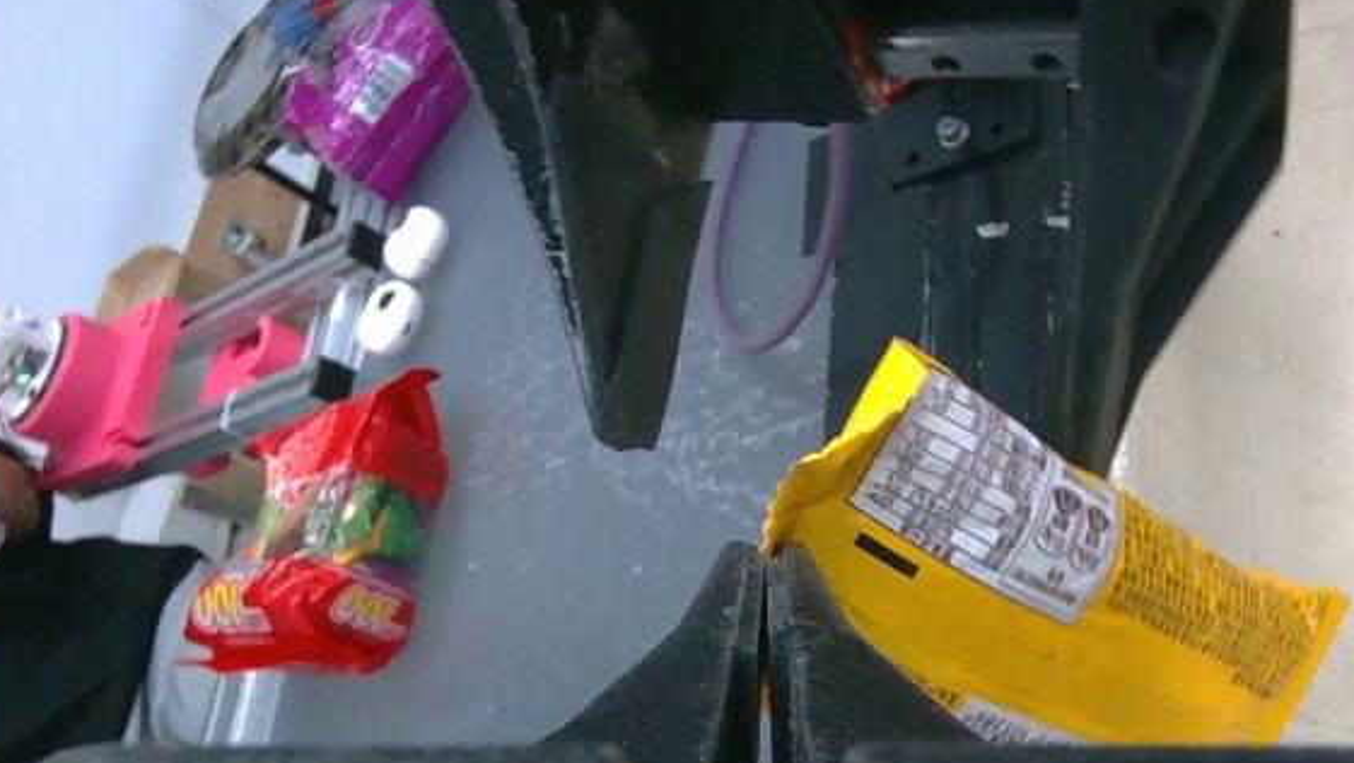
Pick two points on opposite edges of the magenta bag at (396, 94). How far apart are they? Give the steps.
Actual size: about 10.7 cm
Opposite edges: (322, 44), (446, 129)
Size in pixels = sqrt((446 - 322)^2 + (129 - 44)^2) = 150 px
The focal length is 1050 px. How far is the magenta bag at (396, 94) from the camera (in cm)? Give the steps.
Depth = focal length * actual size / size in pixels = 1050 * 10.7 / 150 = 74.9 cm
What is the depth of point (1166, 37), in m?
0.137
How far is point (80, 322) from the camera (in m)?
0.870
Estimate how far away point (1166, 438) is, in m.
0.355
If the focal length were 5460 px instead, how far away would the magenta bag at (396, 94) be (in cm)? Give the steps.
Depth = focal length * actual size / size in pixels = 5460 * 10.7 / 150 = 389.5 cm
